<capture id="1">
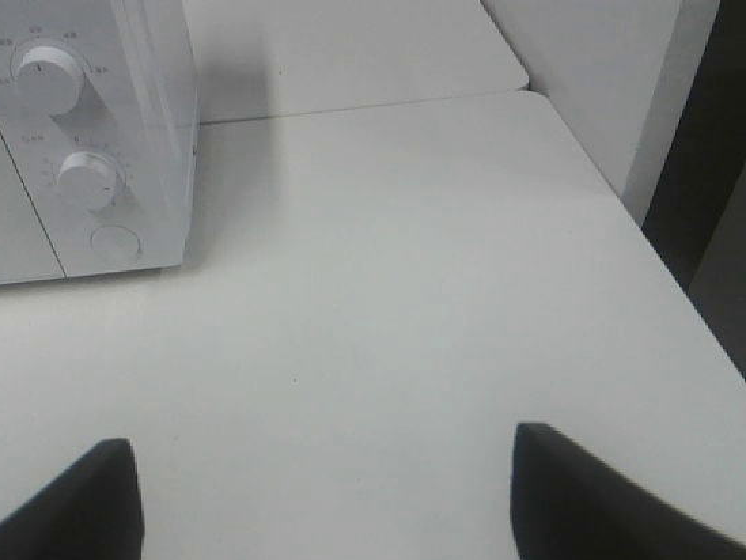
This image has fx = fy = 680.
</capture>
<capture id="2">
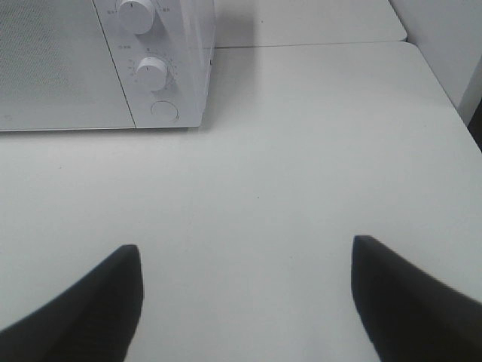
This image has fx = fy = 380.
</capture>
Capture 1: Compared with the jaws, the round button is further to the left in the image.
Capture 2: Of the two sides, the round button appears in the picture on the left.
